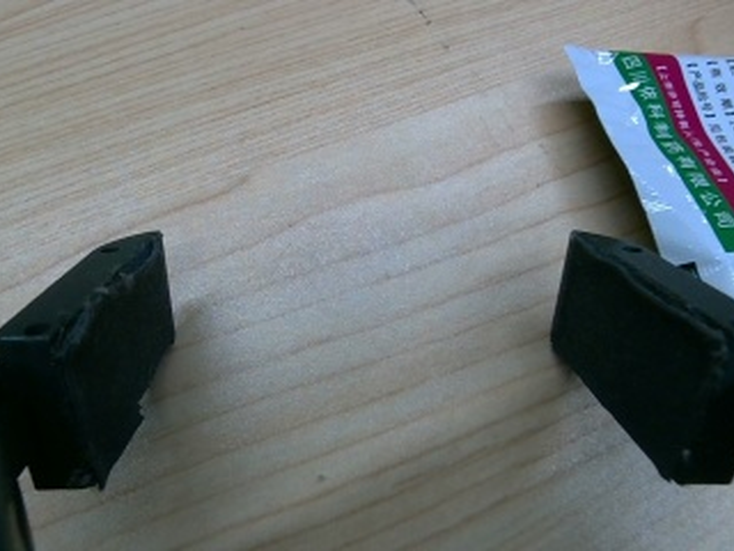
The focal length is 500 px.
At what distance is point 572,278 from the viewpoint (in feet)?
0.29

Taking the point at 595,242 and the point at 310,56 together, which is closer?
the point at 595,242

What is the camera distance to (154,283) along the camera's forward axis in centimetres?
8.1

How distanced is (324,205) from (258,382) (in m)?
0.04

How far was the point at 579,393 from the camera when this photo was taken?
10.2 centimetres

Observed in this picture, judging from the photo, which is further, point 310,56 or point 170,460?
point 310,56

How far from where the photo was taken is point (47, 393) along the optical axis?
0.193ft

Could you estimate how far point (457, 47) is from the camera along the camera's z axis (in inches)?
5.42

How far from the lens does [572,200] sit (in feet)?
0.39

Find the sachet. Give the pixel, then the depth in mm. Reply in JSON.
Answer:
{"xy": [716, 161], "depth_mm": 111}

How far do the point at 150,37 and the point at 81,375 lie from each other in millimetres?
108

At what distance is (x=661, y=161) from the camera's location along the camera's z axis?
11.0 cm

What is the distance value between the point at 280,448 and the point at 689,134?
0.362 feet

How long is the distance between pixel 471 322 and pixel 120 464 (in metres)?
0.07

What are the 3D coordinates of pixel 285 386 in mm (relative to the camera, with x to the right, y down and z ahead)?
(-16, 22, 97)

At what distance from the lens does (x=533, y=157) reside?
0.408 ft

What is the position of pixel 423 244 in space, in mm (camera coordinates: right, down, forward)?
(12, -7, 112)

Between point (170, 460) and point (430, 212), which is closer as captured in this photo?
point (170, 460)
